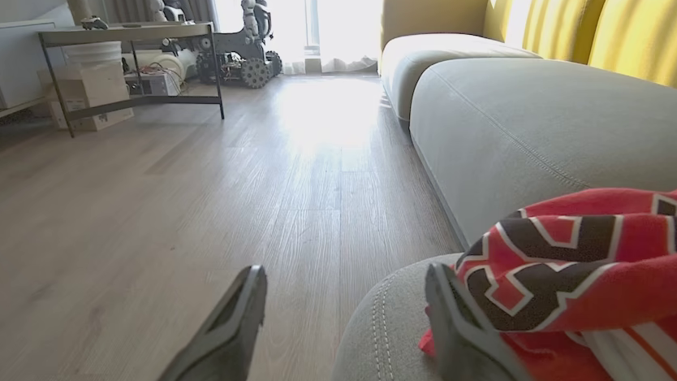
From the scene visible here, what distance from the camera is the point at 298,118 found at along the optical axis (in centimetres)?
221.6

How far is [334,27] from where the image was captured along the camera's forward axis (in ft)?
11.781

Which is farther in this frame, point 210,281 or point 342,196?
point 342,196

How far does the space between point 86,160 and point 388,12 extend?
6.370 ft

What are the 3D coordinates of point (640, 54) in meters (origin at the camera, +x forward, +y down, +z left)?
(1.130, -0.383, -0.847)

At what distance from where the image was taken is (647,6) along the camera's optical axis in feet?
3.694

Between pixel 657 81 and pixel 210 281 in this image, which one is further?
pixel 657 81

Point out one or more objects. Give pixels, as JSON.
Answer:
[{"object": "red jersey", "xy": [676, 270]}]

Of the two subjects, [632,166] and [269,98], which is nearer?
[632,166]

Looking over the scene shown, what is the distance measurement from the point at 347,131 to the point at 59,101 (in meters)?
1.358

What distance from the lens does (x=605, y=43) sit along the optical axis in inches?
51.46

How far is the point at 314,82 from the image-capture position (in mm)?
3208

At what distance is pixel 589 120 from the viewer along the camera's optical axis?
671mm

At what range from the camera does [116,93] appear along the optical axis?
2190mm

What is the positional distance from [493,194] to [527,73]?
1.750 ft

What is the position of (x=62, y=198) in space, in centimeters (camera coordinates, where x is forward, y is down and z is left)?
(134.9, 2.9, 92.7)

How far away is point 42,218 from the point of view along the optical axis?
122.0 centimetres

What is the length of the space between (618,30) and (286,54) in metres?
2.864
